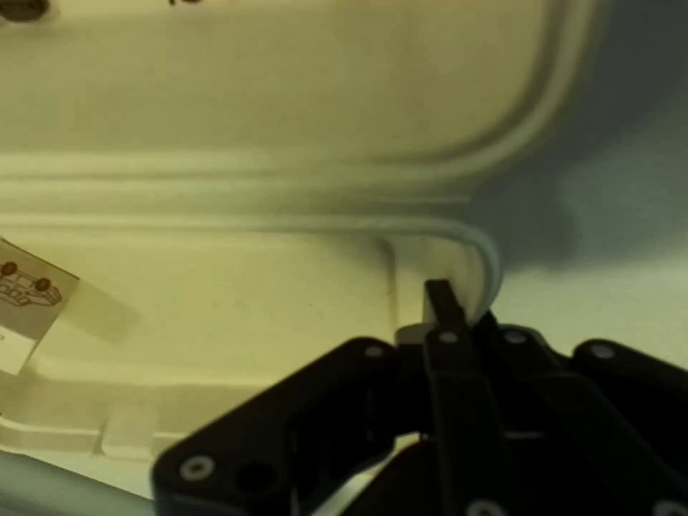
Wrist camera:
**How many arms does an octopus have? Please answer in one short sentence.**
An octopus has eight arms.

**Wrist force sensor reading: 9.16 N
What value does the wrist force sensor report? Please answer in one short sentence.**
The wrist force sensor reports 9.16 N.

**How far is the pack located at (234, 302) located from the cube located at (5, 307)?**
8.1 centimetres

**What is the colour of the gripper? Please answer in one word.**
Black

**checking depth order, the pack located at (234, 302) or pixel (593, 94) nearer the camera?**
pixel (593, 94)

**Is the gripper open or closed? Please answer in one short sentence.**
The gripper appears to be closed on the rim of the container.

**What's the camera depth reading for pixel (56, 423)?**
24.0 centimetres

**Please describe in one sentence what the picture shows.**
A robotic gripper is positioned at the edge of a pale plastic container, in which a small item printed with a drawing of a vehicle is partly visible at the left.

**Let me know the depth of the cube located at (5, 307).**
19.2 centimetres

